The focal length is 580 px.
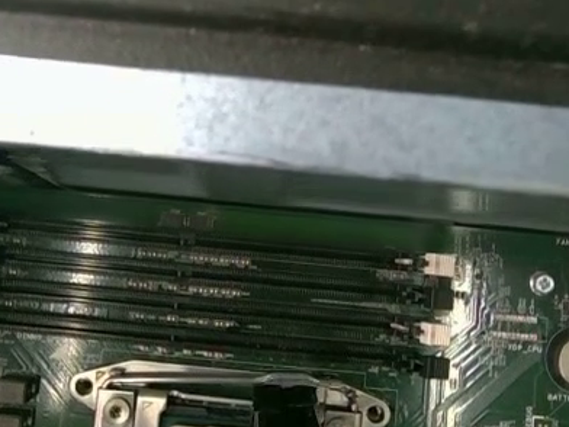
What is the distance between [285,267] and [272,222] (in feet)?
0.050

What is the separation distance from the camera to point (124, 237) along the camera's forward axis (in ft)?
0.608

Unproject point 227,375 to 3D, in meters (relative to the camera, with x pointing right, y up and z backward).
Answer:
(-0.018, -0.051, -0.185)

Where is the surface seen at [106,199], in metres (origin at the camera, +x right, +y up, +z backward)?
(-0.059, 0.005, -0.187)

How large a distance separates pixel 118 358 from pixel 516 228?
5.39 inches

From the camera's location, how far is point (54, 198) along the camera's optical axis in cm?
18.5

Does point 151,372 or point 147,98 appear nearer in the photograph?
point 147,98

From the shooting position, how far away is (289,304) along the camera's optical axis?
0.188m

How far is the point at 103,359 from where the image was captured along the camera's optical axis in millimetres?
184

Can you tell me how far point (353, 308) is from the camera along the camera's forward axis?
0.189 m

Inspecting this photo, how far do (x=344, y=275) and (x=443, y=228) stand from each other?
3.7 centimetres

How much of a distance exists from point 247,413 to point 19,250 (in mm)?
89

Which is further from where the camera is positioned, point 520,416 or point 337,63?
point 520,416

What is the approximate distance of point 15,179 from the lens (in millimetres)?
181

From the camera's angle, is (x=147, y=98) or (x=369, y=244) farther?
(x=369, y=244)

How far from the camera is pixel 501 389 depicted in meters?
0.193

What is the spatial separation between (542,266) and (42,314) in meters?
0.164

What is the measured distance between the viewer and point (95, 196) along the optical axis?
0.186 m

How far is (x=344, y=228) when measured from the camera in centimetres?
19.1

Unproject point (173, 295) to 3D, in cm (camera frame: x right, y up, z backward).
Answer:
(-3.6, -2.6, -18.5)

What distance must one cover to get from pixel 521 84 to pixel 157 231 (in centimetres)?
15.6
